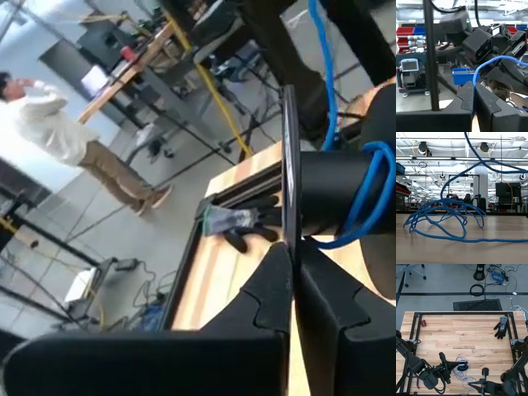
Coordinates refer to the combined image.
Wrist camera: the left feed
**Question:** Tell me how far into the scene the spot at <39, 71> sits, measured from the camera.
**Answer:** around 558.1 centimetres

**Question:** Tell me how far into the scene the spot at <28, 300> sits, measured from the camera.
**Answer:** around 298.0 centimetres

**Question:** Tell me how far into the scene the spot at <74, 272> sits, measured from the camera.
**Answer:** around 319.6 centimetres

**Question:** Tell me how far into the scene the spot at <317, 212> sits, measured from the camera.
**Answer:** around 11.9 centimetres

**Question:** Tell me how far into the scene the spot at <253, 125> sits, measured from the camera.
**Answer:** around 276.9 centimetres

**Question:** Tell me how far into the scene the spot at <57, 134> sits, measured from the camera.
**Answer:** around 312.9 centimetres

